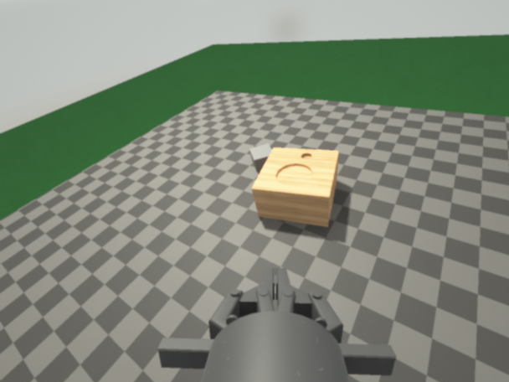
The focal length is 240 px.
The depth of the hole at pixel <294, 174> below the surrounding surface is 0.3 cm.
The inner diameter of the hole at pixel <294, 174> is 4.2 cm.
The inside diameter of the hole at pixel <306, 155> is 1.3 cm.
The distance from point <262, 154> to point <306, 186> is 12.5 cm.
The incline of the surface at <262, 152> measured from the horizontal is 0 degrees.
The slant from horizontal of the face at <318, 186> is 0 degrees.
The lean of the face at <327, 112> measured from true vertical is 90 degrees.
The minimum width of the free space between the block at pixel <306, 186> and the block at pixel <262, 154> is 2.0 cm.
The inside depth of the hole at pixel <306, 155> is 0.5 cm.
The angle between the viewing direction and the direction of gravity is 50 degrees.
